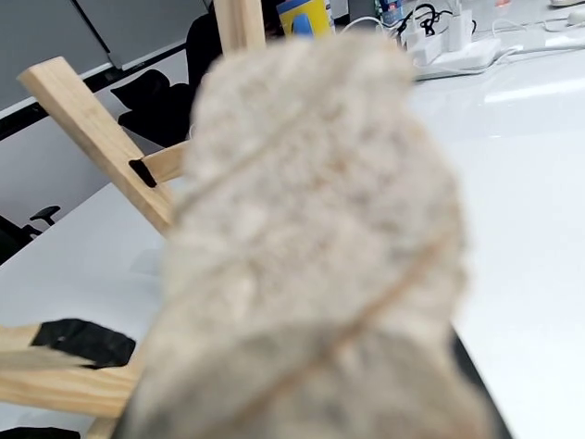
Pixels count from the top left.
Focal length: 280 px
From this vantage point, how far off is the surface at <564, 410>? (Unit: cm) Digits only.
14.1
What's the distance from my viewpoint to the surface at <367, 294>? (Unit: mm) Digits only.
63
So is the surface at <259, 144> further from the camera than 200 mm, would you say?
no
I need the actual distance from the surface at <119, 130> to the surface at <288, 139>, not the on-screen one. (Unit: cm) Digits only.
23.5
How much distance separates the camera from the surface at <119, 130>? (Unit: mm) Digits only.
268
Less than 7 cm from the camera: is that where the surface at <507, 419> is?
no
